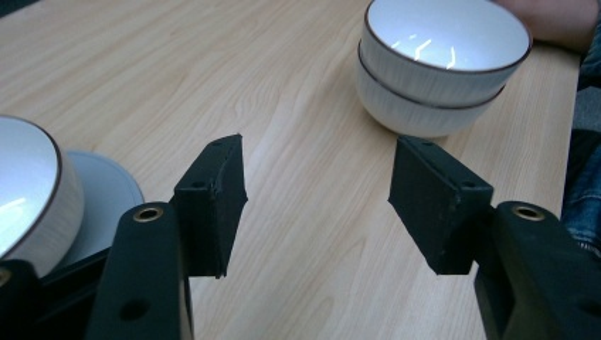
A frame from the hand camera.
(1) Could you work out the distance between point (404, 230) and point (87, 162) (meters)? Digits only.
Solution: 0.256
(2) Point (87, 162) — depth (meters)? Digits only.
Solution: 0.246
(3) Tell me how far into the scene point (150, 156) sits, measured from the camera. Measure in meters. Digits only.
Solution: 0.256
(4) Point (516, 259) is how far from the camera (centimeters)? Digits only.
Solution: 6.1
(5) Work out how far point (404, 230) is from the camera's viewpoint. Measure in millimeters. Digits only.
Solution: 231
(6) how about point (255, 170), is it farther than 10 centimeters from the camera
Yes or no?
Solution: Yes.
